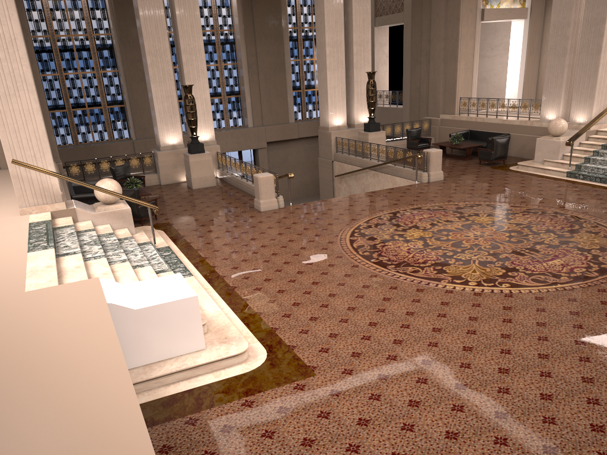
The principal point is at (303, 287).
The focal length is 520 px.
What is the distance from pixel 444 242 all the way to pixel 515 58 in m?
15.3

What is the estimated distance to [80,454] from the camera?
3142 millimetres

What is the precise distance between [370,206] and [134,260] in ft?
19.4

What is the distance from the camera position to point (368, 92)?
660 inches

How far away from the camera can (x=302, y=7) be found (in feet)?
77.2

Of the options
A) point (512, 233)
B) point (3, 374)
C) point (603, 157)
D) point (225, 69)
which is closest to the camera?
point (3, 374)

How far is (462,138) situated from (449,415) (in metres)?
14.0

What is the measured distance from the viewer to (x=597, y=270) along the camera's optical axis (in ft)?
25.5

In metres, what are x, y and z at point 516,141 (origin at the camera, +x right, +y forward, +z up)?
(6.74, 16.53, 4.61)

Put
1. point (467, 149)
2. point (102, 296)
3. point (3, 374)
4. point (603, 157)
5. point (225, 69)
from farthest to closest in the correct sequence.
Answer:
point (225, 69) → point (467, 149) → point (603, 157) → point (102, 296) → point (3, 374)

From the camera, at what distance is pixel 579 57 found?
46.6 feet

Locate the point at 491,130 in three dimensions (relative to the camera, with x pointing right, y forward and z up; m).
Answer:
(6.29, 17.50, 5.28)

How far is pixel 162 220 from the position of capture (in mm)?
12014

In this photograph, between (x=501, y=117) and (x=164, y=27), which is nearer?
(x=164, y=27)

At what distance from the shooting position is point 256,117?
23.6 meters

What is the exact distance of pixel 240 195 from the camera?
13878mm

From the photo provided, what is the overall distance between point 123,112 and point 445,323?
19.5 metres

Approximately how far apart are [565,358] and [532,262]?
9.79ft

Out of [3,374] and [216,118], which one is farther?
[216,118]

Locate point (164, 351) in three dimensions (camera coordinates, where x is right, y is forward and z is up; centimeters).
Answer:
(-153, 575, -70)

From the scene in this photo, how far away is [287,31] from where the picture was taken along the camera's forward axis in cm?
2302

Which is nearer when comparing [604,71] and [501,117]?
[604,71]

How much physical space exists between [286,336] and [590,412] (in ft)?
10.9
